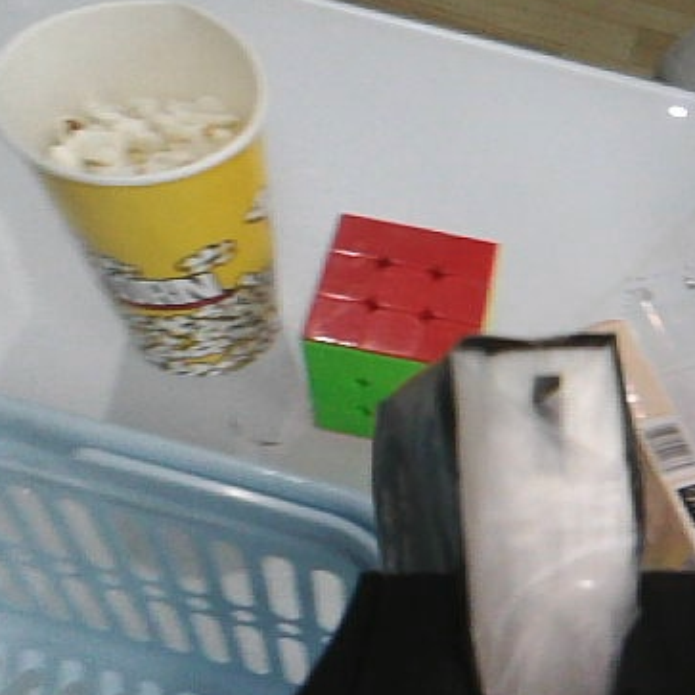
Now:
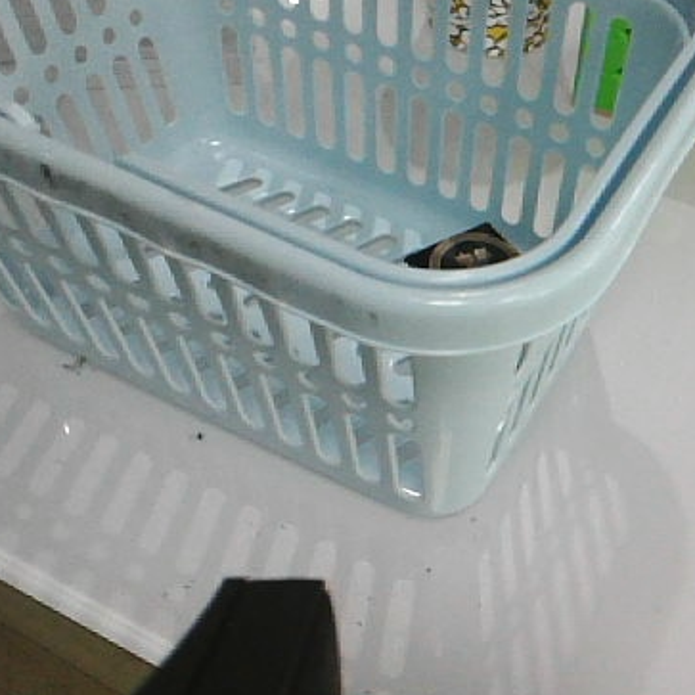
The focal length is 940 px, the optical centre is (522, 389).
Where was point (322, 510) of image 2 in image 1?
out of view
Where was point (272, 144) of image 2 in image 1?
out of view
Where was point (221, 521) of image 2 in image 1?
out of view
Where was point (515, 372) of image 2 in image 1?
out of view
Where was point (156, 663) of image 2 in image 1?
out of view
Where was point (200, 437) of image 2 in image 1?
out of view
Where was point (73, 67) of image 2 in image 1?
out of view
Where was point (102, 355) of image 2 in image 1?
out of view
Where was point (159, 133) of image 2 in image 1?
out of view
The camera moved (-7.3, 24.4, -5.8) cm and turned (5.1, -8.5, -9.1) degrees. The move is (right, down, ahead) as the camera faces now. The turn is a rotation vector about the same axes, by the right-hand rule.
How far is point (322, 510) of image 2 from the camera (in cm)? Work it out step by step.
In image 1: out of view, so can't triangulate
Depth by eye ≈ 42.2 cm
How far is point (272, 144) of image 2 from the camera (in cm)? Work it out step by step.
In image 1: out of view, so can't triangulate
Depth by eye ≈ 54.0 cm
